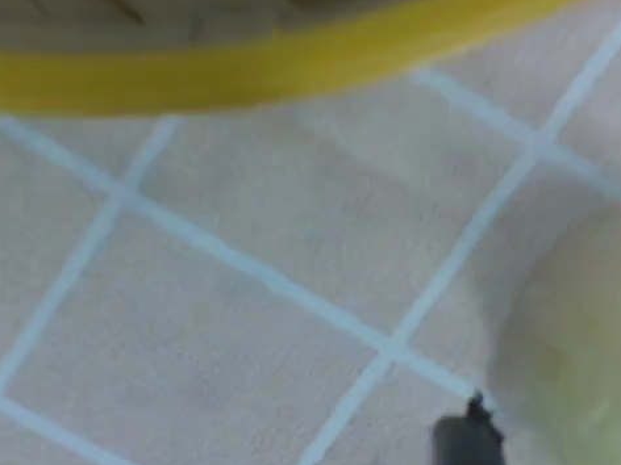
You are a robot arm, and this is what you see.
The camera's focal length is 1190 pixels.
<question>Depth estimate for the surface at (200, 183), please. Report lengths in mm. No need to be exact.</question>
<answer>approx. 167 mm</answer>
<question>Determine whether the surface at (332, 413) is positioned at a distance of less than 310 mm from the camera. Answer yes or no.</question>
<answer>yes</answer>
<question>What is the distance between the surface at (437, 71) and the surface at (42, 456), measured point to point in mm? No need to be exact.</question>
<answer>approx. 80 mm</answer>
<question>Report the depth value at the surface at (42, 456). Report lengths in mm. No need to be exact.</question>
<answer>approx. 175 mm</answer>
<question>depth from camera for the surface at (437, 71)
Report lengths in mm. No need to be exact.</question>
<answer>approx. 165 mm</answer>
